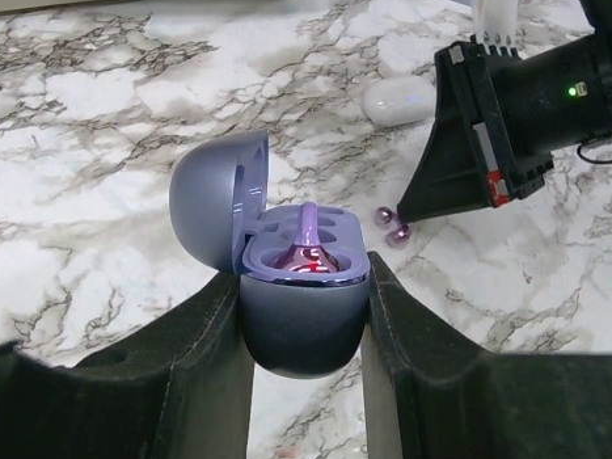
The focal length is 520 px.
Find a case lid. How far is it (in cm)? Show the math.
Location: (219, 180)
Edges: (218, 138), (218, 270)
Apparent size = 270 - 138 = 132 px
Real size ≈ 3.3 cm
Depth = focal length * real size / apparent size = 520 * 3.3 / 132 = 13.0 cm
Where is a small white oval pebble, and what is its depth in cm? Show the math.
Location: (395, 101)
Edges: (395, 78), (403, 123)
Apparent size = sqrt((403 - 395)^2 + (123 - 78)^2) = 46 px
Real size ≈ 3.8 cm
Depth = focal length * real size / apparent size = 520 * 3.8 / 46 = 43.0 cm
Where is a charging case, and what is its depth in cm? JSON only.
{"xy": [304, 320], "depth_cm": 9.4}
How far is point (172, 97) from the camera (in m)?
0.372
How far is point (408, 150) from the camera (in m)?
0.416
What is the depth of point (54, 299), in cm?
28.8
